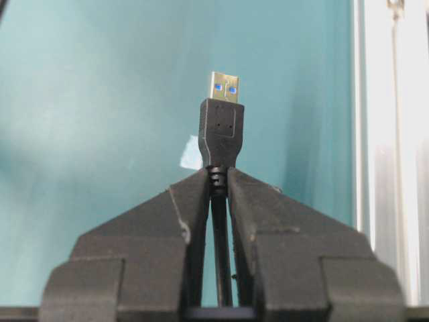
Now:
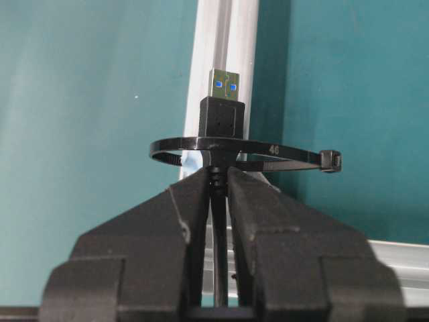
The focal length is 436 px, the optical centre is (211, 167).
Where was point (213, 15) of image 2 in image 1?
out of view
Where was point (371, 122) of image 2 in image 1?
out of view
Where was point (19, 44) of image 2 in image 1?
out of view
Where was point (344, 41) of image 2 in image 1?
out of view
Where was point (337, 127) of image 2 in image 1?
out of view
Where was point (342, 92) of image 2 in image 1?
out of view
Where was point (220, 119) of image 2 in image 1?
moved
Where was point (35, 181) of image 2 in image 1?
out of view
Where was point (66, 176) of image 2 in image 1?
out of view
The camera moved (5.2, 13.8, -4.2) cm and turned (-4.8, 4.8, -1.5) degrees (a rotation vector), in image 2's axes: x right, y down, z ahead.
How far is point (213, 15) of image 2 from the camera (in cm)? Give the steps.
Same point in image 1: out of view, so can't triangulate
Depth: about 21.2 cm
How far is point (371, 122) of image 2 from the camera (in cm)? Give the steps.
Same point in image 1: out of view, so can't triangulate
Depth: about 22.9 cm
